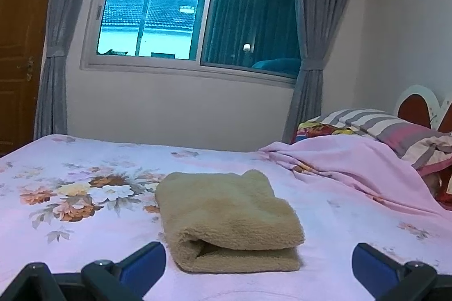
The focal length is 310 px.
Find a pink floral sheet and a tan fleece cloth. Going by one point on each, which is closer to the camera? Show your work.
Pink floral sheet: pixel (65, 202), depth ≈ 65.8 cm
Tan fleece cloth: pixel (222, 222), depth ≈ 51.0 cm
Compare the depths: 51.0 < 65.8
Closer: tan fleece cloth
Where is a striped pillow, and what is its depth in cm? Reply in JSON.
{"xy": [430, 152], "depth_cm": 105.8}
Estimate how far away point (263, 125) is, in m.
2.17
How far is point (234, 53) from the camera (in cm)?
208.3
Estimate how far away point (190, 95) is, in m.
2.01
